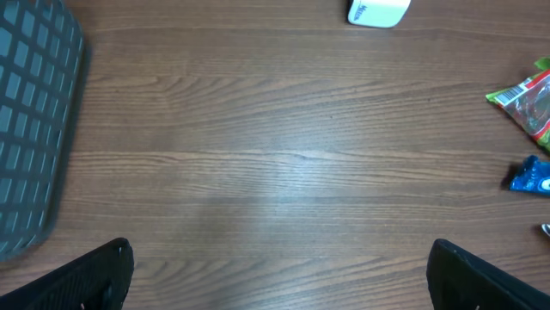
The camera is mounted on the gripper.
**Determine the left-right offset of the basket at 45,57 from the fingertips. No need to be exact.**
I'd say 278mm left.

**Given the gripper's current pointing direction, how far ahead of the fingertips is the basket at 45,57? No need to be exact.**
About 280mm.

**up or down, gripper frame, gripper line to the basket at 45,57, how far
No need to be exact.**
32mm up in the tool frame.

